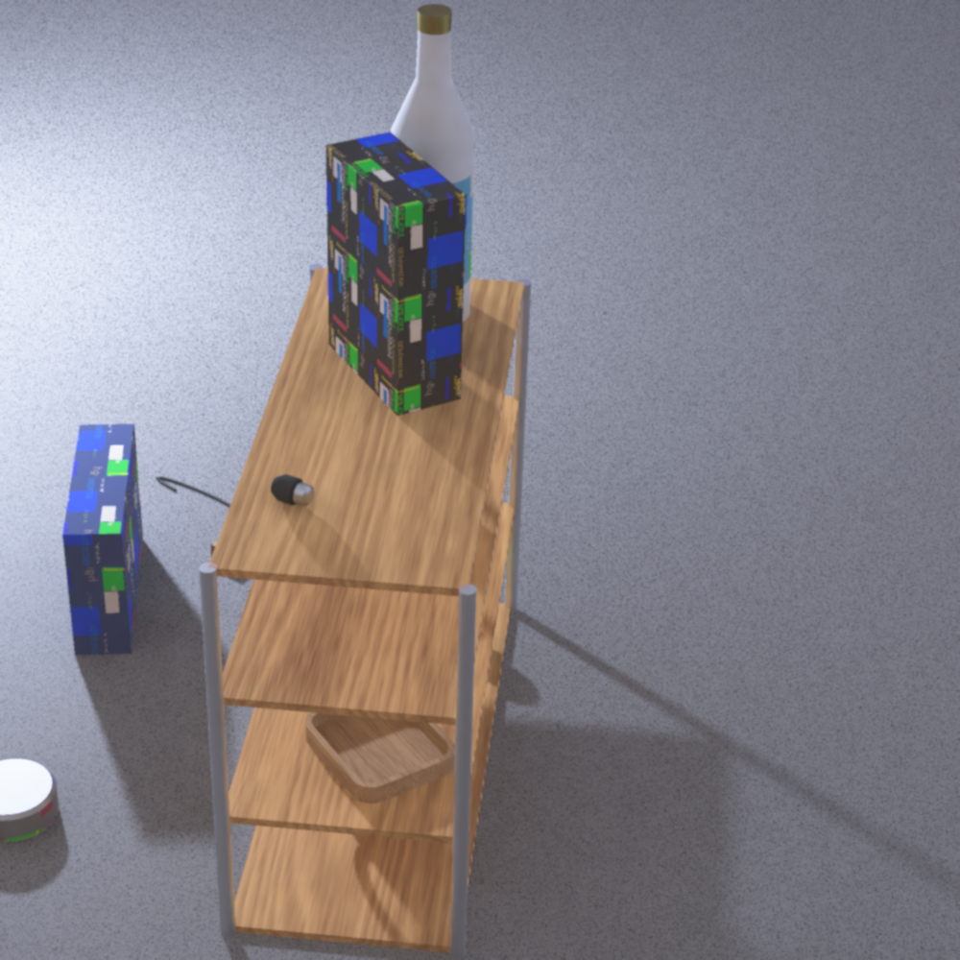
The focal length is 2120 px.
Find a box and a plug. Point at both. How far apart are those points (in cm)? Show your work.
Box: at (396, 271), depth ≈ 179.4 cm
Plug: at (292, 491), depth ≈ 174.1 cm
Gap across the image ≈ 20.3 cm
Depth gap = 179.4 - 174.1 = 5.3 cm
Straight-line distance = √(gap across the image² + depth gap²) = √(20.3² + 5.3²) = 21.0 cm
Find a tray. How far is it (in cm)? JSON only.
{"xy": [379, 754], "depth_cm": 189.0}
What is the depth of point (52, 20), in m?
3.672
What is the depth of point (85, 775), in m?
2.068
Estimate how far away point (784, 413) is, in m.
2.659
